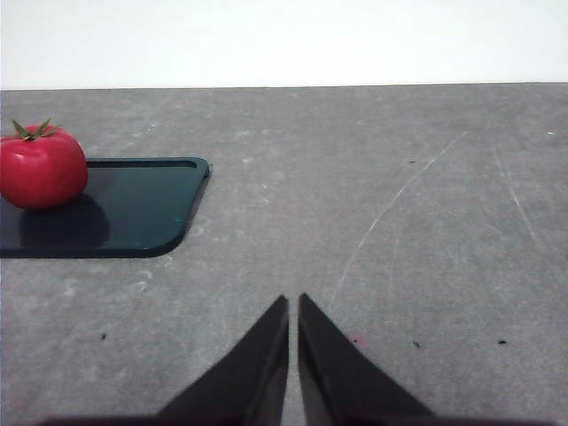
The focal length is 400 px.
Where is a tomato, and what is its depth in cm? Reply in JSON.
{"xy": [44, 173], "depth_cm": 33.6}
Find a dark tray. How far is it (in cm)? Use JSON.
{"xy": [130, 212], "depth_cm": 36.4}
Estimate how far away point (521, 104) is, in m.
0.59
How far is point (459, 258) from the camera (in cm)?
30.9
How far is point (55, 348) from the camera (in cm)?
24.8
